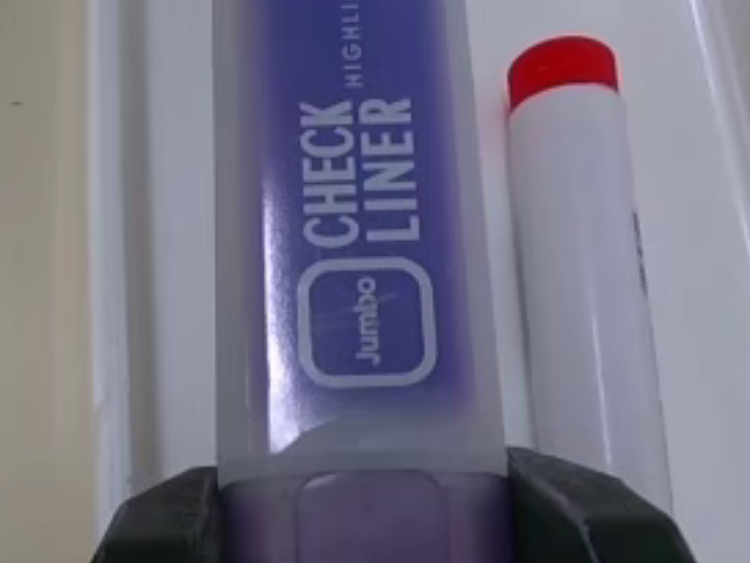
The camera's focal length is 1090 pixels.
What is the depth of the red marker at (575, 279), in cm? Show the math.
Physical size ≈ 1.4 cm
Endpoints: (520, 286), (640, 271)
Apparent size = √((640 - 520)² + (286 - 271)²) = 121 px
Depth = focal length × physical size / apparent size = 1090 × 1.4 / 121 = 12.6 cm
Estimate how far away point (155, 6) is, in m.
0.148
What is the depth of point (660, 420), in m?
0.130
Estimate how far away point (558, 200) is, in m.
0.132
